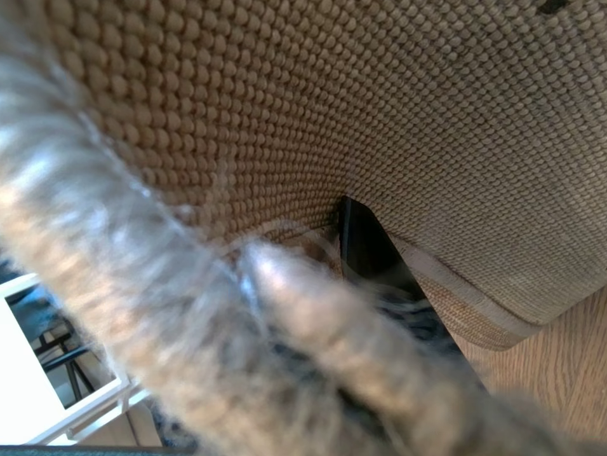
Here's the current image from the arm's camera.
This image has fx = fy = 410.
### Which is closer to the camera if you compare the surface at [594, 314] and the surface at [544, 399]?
The surface at [594, 314].

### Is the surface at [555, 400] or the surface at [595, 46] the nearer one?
The surface at [595, 46].

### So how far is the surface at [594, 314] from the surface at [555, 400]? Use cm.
About 10cm.

